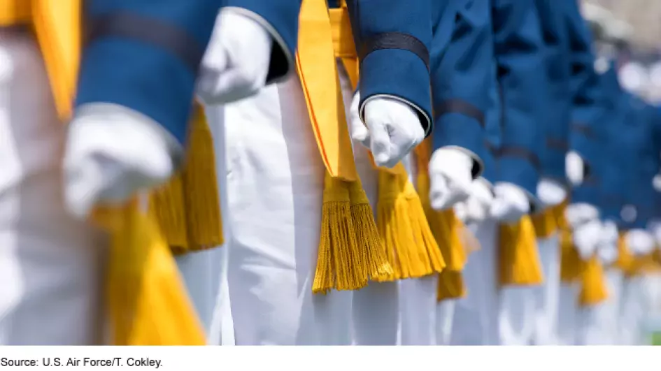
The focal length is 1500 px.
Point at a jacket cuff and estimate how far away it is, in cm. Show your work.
Position in the image: (397, 81)
Edges: (364, 59), (431, 105)
Size in pixels = √((431 − 364)² + (105 − 59)²) = 81 px
Actual size ≈ 11.2 cm
Distance from the camera = focal length × actual size ÷ size in pixels = 1500 × 11.2 ÷ 81 = 207.4 cm
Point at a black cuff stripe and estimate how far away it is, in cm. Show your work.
Position in the image: (147, 34)
Edges: (87, 19), (203, 51)
Size in pixels = √((203 − 87)² + (51 − 19)²) = 120 px
Actual size ≈ 11.9 cm
Distance from the camera = focal length × actual size ÷ size in pixels = 1500 × 11.9 ÷ 120 = 148.8 cm
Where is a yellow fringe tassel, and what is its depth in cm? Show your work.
Position in the image: (192, 195)
Edges: (185, 252), (201, 107)
Size in pixels = √((201 − 185)² + (252 − 107)²) = 146 px
Actual size ≈ 18.3 cm
Distance from the camera = focal length × actual size ÷ size in pixels = 1500 × 18.3 ÷ 146 = 188.0 cm
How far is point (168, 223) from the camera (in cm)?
182.1
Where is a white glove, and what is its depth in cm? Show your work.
Position in the image: (112, 156)
Edges: (65, 188), (157, 126)
Size in pixels = √((157 − 65)² + (188 − 126)²) = 111 px
Actual size ≈ 10.6 cm
Distance from the camera = focal length × actual size ÷ size in pixels = 1500 × 10.6 ÷ 111 = 143.2 cm
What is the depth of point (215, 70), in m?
1.585
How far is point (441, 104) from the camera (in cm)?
245.2
